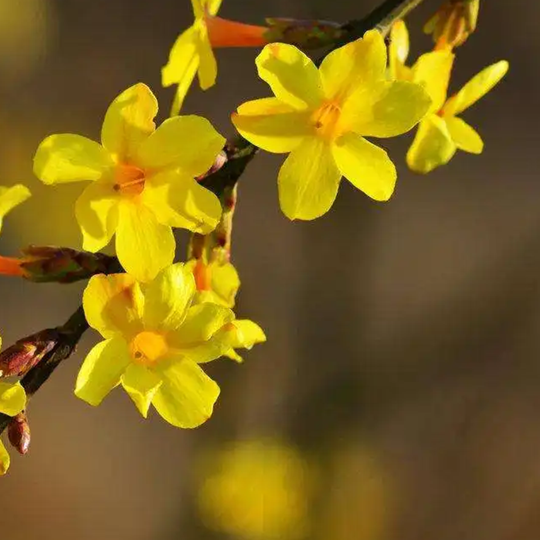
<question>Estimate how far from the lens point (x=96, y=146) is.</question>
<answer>15 cm</answer>
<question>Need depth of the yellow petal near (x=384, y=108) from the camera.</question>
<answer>15 cm</answer>
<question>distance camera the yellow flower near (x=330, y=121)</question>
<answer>15 cm</answer>
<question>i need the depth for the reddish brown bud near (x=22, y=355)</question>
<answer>15 cm</answer>
